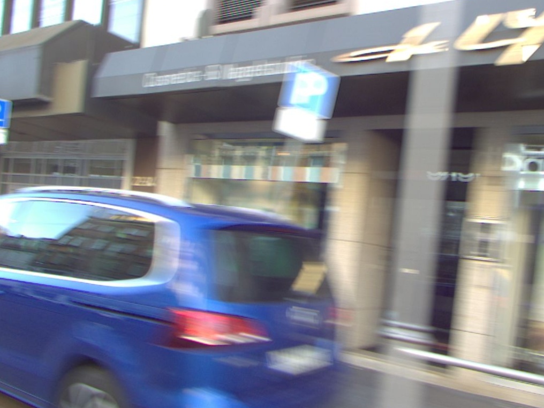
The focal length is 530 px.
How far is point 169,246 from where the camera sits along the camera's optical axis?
3.09 m

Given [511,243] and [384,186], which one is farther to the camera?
[384,186]

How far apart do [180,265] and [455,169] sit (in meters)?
6.82

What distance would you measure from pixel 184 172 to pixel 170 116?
2.86 ft

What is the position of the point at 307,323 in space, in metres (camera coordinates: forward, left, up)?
(3.34, -0.23, -0.74)

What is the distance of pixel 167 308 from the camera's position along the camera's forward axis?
2.91 metres

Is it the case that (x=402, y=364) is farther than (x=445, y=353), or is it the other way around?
(x=445, y=353)

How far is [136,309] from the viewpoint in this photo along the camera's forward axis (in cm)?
304

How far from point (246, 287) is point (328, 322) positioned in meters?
0.78

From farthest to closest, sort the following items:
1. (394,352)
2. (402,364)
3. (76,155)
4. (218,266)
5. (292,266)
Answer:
(76,155)
(394,352)
(402,364)
(292,266)
(218,266)

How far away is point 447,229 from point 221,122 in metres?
3.80

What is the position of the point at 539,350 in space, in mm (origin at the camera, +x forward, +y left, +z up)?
(5766, -3127, -1639)

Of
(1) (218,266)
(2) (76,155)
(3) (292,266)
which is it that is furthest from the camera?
(2) (76,155)

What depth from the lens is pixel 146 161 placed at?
9782mm

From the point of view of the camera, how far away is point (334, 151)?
8.63 m

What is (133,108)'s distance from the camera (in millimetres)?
8445

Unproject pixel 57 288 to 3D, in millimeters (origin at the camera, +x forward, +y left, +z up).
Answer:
(3493, 1355, -528)

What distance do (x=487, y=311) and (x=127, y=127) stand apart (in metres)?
6.27

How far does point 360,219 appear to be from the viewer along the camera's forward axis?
6891 mm

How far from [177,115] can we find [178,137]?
0.34m

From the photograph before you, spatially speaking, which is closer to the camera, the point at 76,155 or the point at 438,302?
the point at 438,302

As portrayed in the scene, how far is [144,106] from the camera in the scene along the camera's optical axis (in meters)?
8.14

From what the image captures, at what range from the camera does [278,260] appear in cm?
329
